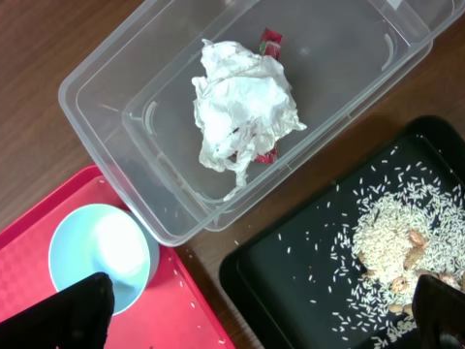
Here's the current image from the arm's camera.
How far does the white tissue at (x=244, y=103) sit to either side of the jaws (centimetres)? Left by 2.0 centimetres
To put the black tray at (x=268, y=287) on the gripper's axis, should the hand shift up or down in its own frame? Down
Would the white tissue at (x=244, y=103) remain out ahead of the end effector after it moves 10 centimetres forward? Yes
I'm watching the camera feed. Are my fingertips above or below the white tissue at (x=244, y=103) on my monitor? Below
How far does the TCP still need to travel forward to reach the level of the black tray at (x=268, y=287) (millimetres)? 194 millimetres
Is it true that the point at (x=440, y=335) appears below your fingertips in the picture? Yes
